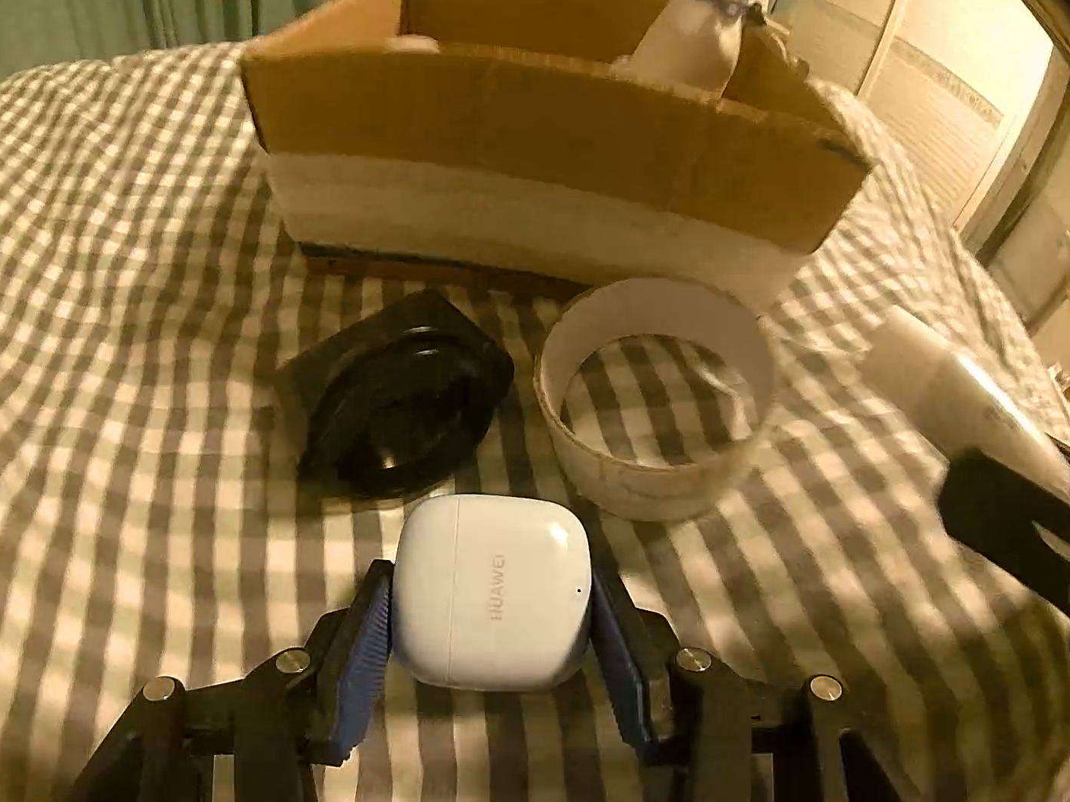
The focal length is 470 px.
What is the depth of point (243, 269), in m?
0.184
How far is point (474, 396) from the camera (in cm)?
14.3
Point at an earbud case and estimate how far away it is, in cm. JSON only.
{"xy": [493, 593], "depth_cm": 9.8}
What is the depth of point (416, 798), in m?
0.097
